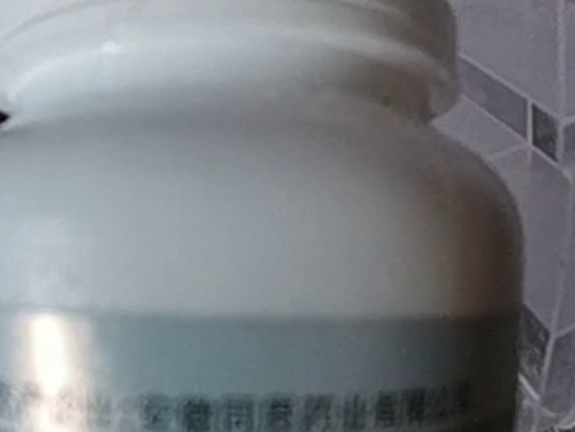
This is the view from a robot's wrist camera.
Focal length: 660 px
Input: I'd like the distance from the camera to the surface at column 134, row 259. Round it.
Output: The surface at column 134, row 259 sits about 3 cm away.
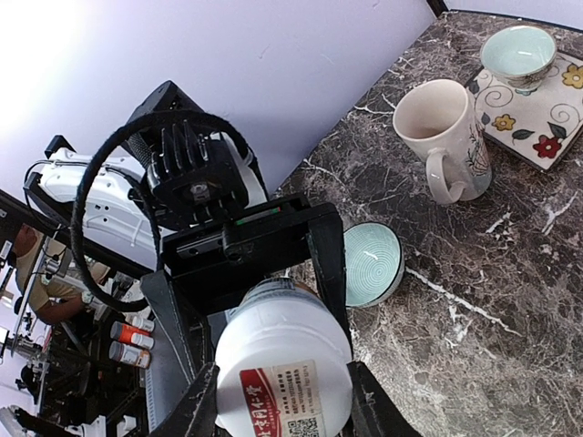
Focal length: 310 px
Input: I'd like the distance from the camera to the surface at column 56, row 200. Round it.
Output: The surface at column 56, row 200 sits about 36 cm away.
